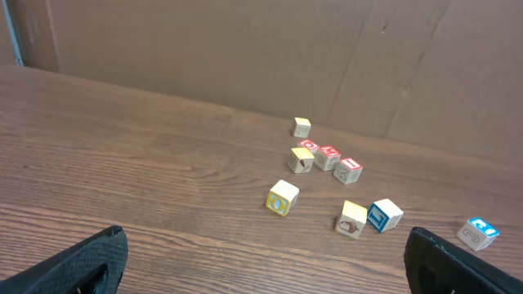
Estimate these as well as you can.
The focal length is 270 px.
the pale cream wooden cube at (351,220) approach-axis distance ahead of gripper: 181 millimeters
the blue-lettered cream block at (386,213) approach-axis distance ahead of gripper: 199 millimeters
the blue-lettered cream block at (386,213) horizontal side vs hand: Right
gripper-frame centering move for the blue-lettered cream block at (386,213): 160 millimeters to the right and 155 millimeters down
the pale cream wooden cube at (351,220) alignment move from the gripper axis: 110 millimeters to the right and 151 millimeters down
